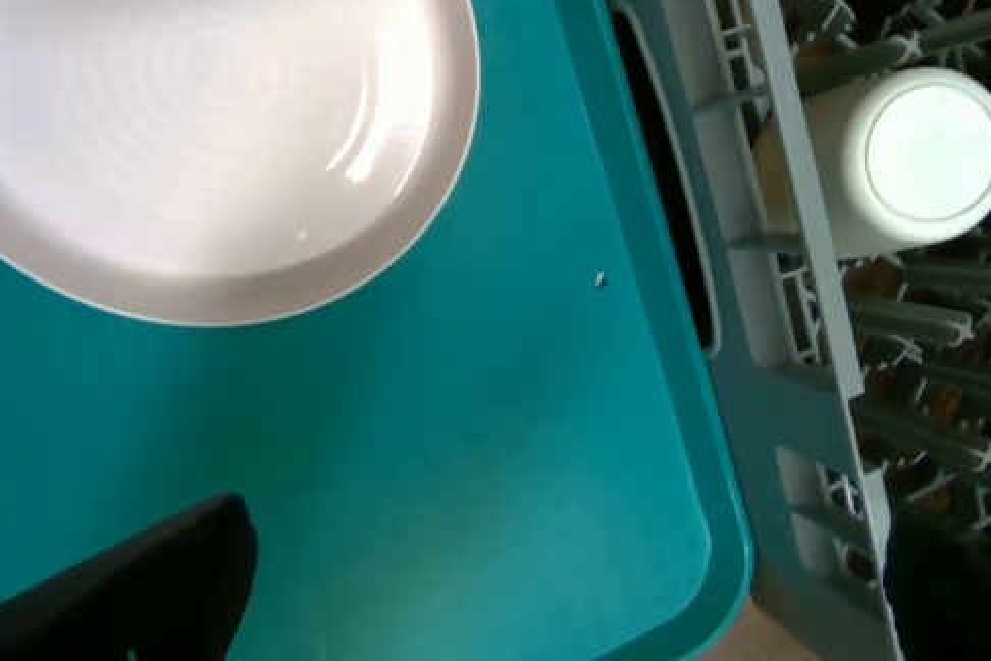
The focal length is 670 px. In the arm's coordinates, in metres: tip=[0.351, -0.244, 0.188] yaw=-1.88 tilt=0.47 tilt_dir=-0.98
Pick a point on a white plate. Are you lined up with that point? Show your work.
White plate: pixel (200, 82)
Going straight down, the gripper lands at: (431, 334)
Error right in the picture ≈ -0.082 m
Error up in the picture ≈ 0.097 m
Picture right, in the arm's axes = (cos(yaw), sin(yaw)) = (cos(-1.88), sin(-1.88)) = (-0.304, -0.953)
Picture up, in the arm's axes = (-sin(yaw), cos(yaw)) = (0.953, -0.304)
Move = error right × picture right + error up × picture up = -0.082 × (-0.304, -0.953) + 0.097 × (0.953, -0.304) = (0.117, 0.049) m
Target = tip + move = (0.351, -0.244) + (0.117, 0.049) = (0.468, -0.195) m
Distance to move = √(0.117² + 0.049²) = 0.127 m
Lined up (within 0.02 m)? 0.127 ≥ 0.02, so no
